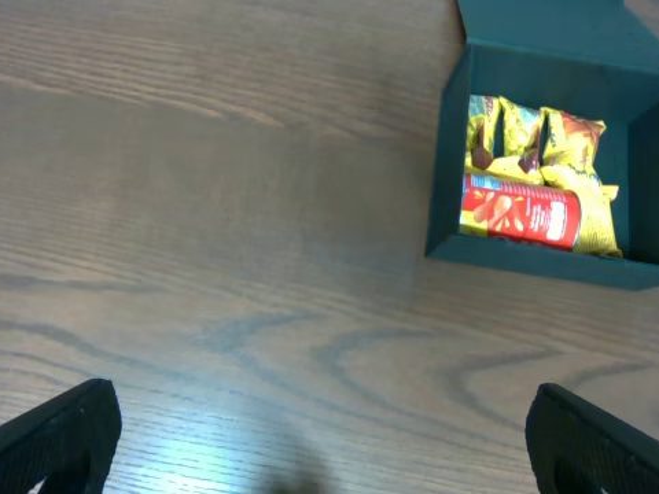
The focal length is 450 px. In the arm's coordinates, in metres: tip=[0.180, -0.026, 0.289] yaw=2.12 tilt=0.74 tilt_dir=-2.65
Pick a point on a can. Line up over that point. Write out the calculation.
Can: pixel (526, 213)
Going straight down, the gripper lands at: (300, 384)
Gap right in the image ≈ 0.179 m
Gap up in the image ≈ 0.134 m
Image right, in the arm's axes = (cos(yaw), sin(yaw)) = (cos(2.12), sin(2.12)) = (-0.522, 0.853)
Image up, in the arm's axes = (-sin(yaw), cos(yaw)) = (-0.853, -0.522)
Move = gap right × image right + gap up × image up = 0.179 × (-0.522, 0.853) + 0.134 × (-0.853, -0.522) = (-0.208, 0.083) m
New position = tip + move = (0.180, -0.026) + (-0.208, 0.083) = (-0.028, 0.057) m
Distance to move = √((-0.208)² + 0.083²) = 0.224 m
Already lined up (within 0.02 m)? 0.224 ≥ 0.02, so no
